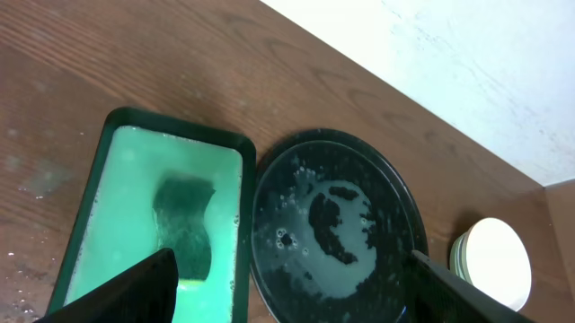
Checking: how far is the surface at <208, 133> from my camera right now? About 413 mm.
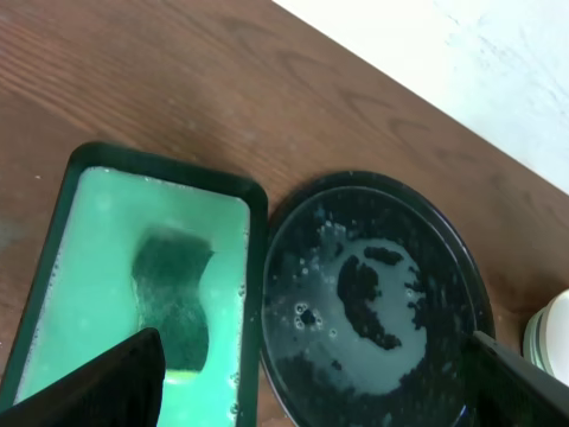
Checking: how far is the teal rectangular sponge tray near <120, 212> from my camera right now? About 378 mm.
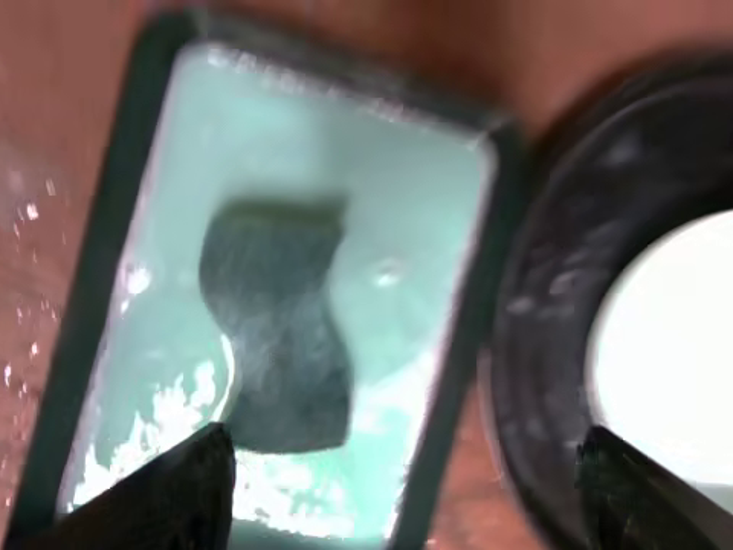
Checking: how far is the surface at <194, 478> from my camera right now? About 81 mm.
